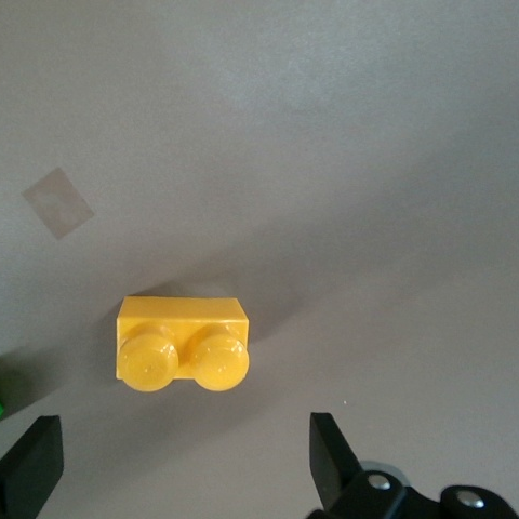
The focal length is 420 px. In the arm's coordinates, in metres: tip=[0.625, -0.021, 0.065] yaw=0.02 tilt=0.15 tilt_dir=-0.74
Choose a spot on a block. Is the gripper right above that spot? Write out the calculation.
Block: pixel (171, 337)
Going straight down, the gripper lands at: (184, 377)
Gap right in the picture ~ -0.006 m
Gap up in the picture ~ 0.022 m
Picture right, in the arm's axes = (cos(yaw), sin(yaw)) = (cos(0.02), sin(0.02)) = (1.000, 0.020)
Picture up, in the arm's axes = (-sin(yaw), cos(yaw)) = (-0.020, 1.000)
Move = gap right * picture right + gap up * picture up = -0.006 * (1.000, 0.020) + 0.022 * (-0.020, 1.000) = (-0.006, 0.022) m
New position = tip + move = (0.625, -0.021) + (-0.006, 0.022) = (0.619, 0.001) m
Distance to move = sqrt((-0.006)**2 + 0.022**2) = 0.023 m
Lined up (within 0.02 m)? 0.023 >= 0.02, so no
